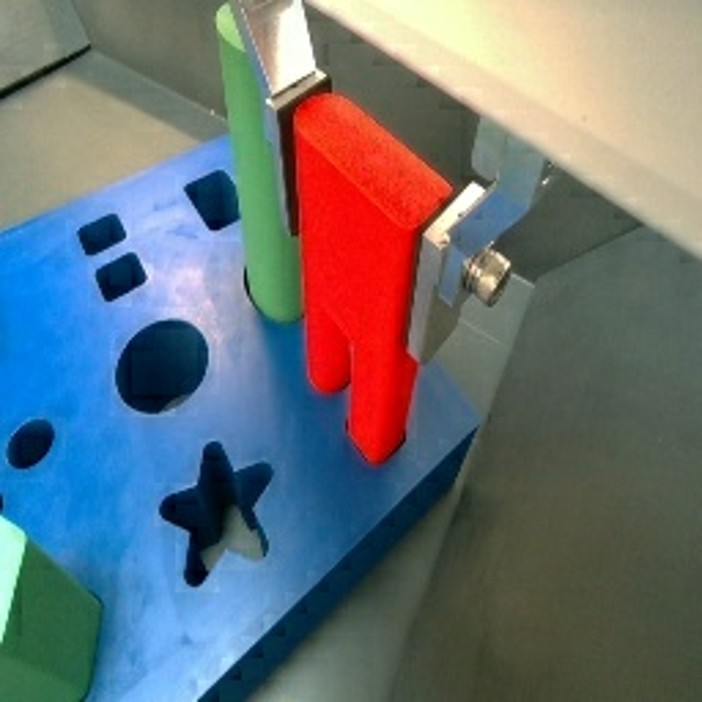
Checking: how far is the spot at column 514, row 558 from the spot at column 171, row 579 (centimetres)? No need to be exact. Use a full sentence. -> Measured in 3D, the distance from the spot at column 514, row 558 to the spot at column 171, row 579 is 14 centimeters.
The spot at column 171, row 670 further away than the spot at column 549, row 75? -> yep
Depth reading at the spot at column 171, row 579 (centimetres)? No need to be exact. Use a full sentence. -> The spot at column 171, row 579 has a depth from the camera of 16 centimeters.
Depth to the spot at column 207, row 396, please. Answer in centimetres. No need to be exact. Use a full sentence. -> From where the picture was taken, the spot at column 207, row 396 is about 20 centimeters away.
